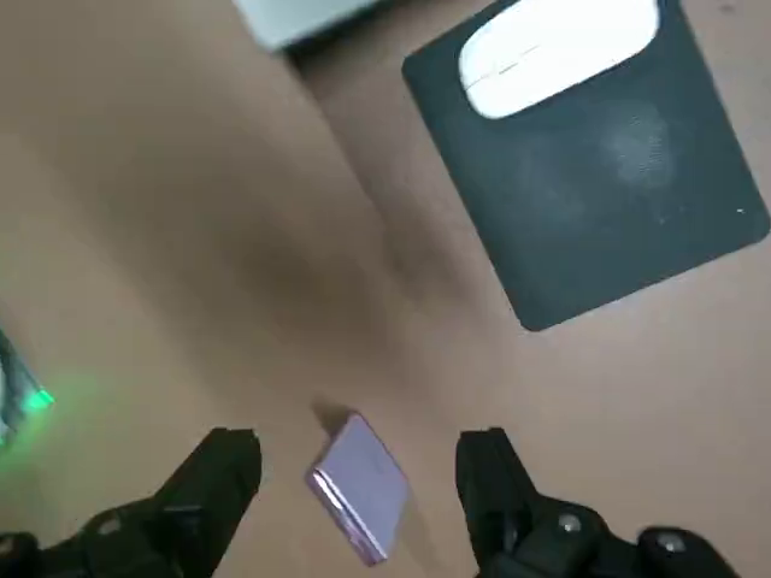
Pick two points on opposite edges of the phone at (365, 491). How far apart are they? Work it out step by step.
Physical size: about 7.8 cm
Edges: (329, 440), (395, 533)
Size in pixels = sqrt((395 - 329)^2 + (533 - 440)^2) = 114 px
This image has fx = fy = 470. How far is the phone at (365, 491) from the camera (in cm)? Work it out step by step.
Depth = focal length * physical size / size in pixels = 470 * 7.8 / 114 = 32.2 cm
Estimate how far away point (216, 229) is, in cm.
36.4
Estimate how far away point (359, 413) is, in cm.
36.9
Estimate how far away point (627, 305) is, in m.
0.312
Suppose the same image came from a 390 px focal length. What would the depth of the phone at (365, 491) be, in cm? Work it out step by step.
Depth = focal length * physical size / size in pixels = 390 * 7.8 / 114 = 26.7 cm
